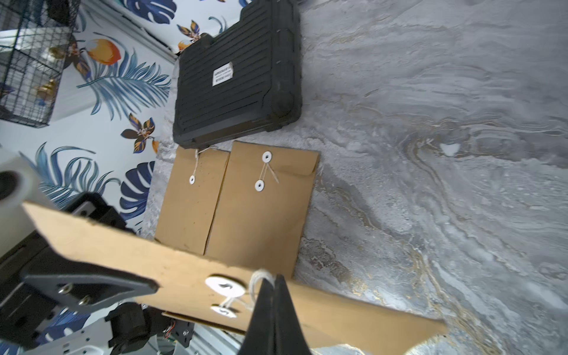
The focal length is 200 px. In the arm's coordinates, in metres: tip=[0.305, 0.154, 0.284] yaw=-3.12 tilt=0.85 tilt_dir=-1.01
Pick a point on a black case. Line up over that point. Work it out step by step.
Black case: pixel (255, 102)
Going straight down, the gripper lands at: (362, 244)
Gap right in the picture ≈ -0.167 m
Gap up in the picture ≈ 0.251 m
Picture right, in the arm's axes = (cos(yaw), sin(yaw)) = (cos(-3.12), sin(-3.12)) = (-1.000, -0.022)
Picture up, in the arm's axes = (-sin(yaw), cos(yaw)) = (0.022, -1.000)
Move = gap right * picture right + gap up * picture up = -0.167 * (-1.000, -0.022) + 0.251 * (0.022, -1.000) = (0.173, -0.247) m
New position = tip + move = (0.305, 0.154) + (0.173, -0.247) = (0.478, -0.093) m
Distance to move = sqrt(0.173^2 + (-0.247)^2) = 0.302 m
Lined up before the move (within 0.02 m)? 0.302 >= 0.02, so no
